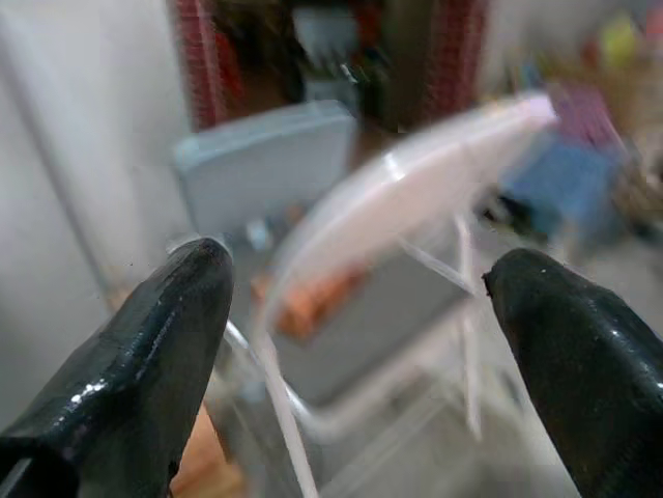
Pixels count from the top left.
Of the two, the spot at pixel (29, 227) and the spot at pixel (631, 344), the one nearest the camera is the spot at pixel (631, 344).
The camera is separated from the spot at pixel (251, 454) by 893 millimeters.
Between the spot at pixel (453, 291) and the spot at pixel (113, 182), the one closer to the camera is the spot at pixel (453, 291).
